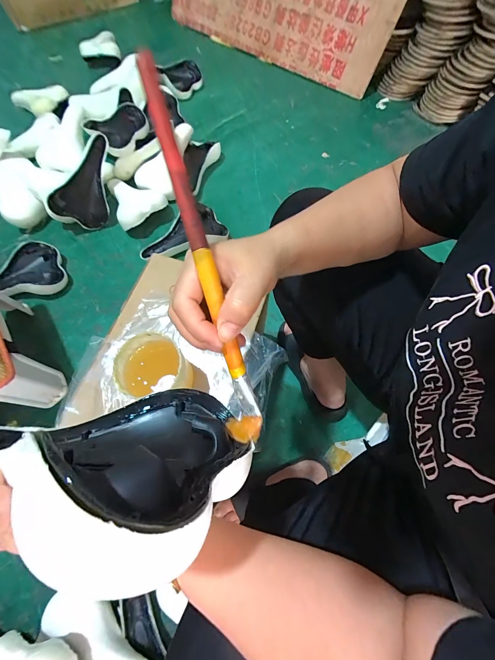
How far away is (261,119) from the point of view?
1.158 meters

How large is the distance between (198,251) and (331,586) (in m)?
0.254

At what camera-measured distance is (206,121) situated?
1.097 m

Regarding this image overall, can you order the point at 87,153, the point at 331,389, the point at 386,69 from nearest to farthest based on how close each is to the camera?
1. the point at 331,389
2. the point at 87,153
3. the point at 386,69

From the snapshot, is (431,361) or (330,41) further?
(330,41)

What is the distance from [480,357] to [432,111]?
128.1 cm

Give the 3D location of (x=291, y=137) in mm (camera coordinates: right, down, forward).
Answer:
(172, -749, 1099)

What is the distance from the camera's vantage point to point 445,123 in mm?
1070

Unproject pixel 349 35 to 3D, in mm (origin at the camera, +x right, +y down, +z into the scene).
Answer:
(395, -1145, 1093)

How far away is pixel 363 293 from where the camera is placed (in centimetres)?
37.1

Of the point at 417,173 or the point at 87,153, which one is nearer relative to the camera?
the point at 417,173

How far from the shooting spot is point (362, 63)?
3.645ft

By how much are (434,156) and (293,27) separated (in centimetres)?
145.8

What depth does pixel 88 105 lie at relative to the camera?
37.07 inches

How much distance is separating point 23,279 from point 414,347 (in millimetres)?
948

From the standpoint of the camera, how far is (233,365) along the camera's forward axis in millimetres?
223

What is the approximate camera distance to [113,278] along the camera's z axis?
815 mm

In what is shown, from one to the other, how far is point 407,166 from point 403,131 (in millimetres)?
1104

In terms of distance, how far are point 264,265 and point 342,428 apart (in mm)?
567

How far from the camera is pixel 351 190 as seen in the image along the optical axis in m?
0.302

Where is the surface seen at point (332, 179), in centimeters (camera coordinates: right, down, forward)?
(30.9, -54.5, 102.0)

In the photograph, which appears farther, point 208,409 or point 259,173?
point 259,173

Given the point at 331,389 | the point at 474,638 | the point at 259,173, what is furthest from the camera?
the point at 259,173
